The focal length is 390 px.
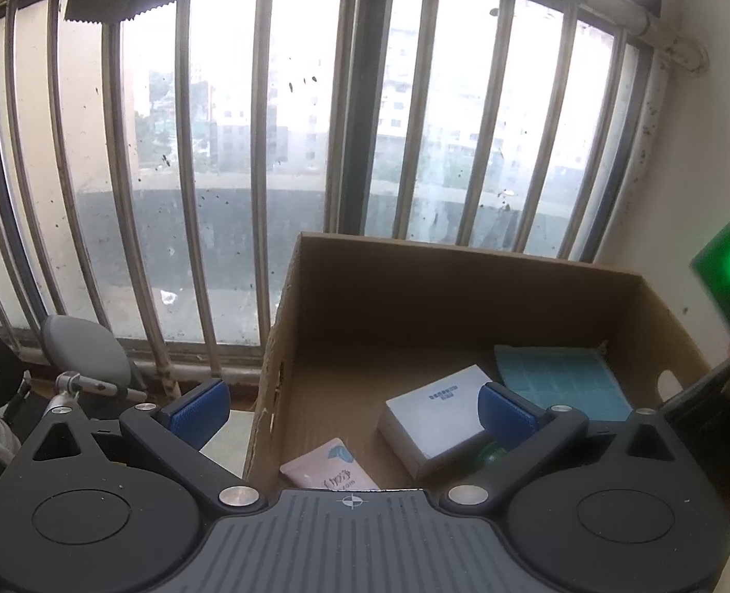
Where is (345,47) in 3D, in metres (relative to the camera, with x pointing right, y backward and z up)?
(-0.025, -0.455, 0.342)

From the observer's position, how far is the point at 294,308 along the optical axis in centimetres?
30.8

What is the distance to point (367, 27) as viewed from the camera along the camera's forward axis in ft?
1.583

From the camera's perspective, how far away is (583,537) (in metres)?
0.045

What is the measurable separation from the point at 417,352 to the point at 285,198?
356 mm

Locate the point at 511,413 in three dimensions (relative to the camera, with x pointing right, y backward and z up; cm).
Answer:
(4.5, -11.0, -3.6)

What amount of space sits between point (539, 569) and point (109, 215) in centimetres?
71.7

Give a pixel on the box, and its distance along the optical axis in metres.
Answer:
(456, 284), 0.344 metres

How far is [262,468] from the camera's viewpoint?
183mm

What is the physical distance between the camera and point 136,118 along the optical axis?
47.5cm

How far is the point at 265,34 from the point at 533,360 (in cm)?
52.3

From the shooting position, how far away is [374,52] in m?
0.507

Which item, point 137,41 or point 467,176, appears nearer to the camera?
point 137,41

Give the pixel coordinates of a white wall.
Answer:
(715, 134)

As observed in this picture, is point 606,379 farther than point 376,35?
No

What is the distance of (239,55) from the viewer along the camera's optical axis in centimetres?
45.4

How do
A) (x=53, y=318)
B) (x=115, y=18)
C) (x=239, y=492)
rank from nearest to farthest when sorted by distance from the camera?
(x=239, y=492) → (x=115, y=18) → (x=53, y=318)

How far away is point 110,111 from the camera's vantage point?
442 millimetres

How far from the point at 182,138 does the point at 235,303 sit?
1.109 ft
